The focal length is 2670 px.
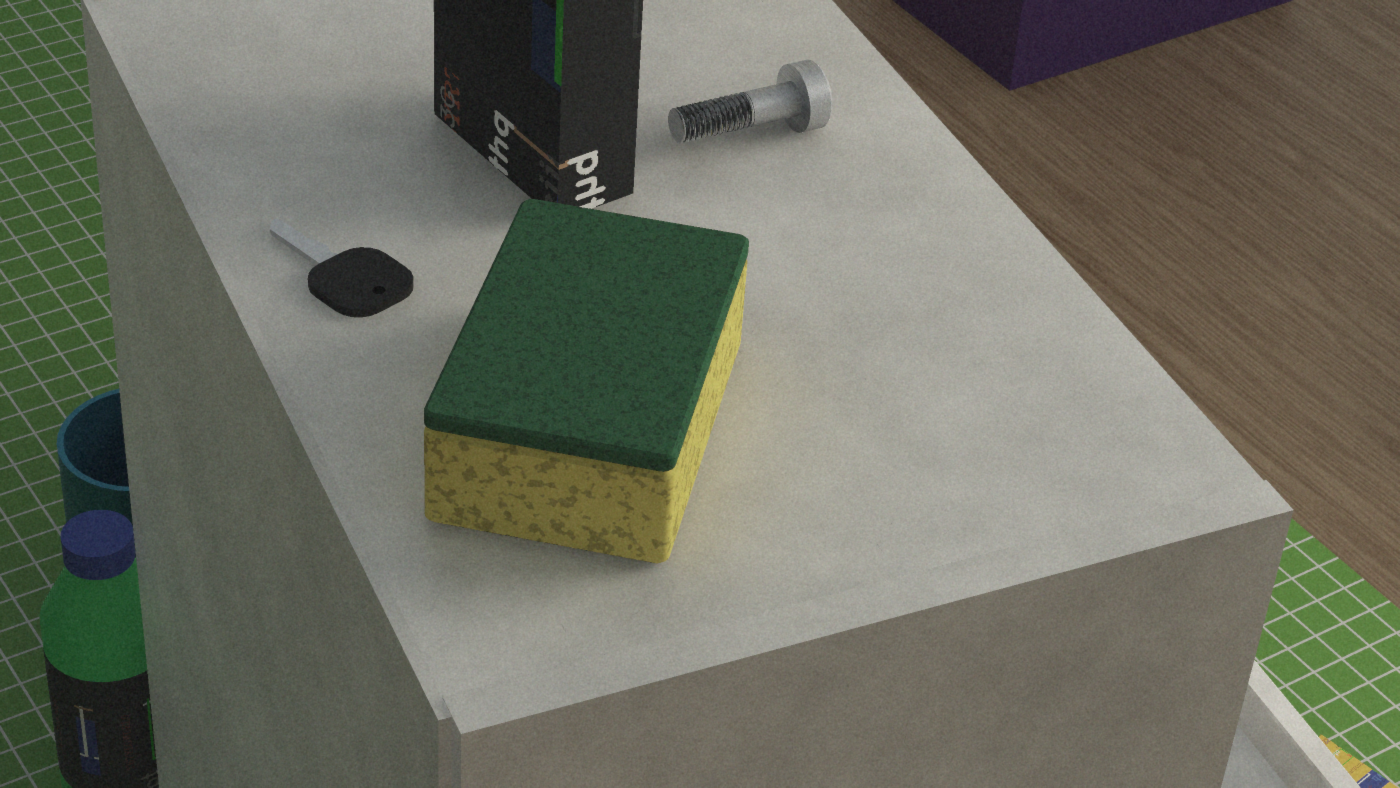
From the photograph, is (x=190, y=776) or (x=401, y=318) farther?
(x=190, y=776)

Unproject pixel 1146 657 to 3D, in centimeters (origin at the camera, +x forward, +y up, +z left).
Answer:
(75.3, -7.4, -12.6)

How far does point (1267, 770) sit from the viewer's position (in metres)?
1.100

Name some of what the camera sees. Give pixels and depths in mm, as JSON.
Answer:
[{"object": "key", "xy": [349, 274], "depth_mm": 795}, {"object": "bottle", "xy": [99, 658], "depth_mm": 1128}]

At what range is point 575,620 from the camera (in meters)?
0.689

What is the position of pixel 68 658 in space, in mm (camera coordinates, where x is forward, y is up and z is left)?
(1131, -112, 268)

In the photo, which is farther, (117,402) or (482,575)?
(117,402)

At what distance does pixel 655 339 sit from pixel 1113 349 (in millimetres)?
154

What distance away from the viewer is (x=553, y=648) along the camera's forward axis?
2.232ft

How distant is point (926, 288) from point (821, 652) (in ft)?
0.524

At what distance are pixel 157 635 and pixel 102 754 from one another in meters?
0.118

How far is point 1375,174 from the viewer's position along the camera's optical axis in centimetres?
299.4

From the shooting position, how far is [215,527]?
0.894m

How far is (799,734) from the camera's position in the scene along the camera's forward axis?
709 millimetres

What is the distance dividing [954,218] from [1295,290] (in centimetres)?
204.3

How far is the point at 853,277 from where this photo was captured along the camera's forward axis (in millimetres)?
814

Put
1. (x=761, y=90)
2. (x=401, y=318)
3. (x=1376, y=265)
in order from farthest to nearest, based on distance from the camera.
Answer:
(x=1376, y=265)
(x=761, y=90)
(x=401, y=318)

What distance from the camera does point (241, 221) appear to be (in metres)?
0.818
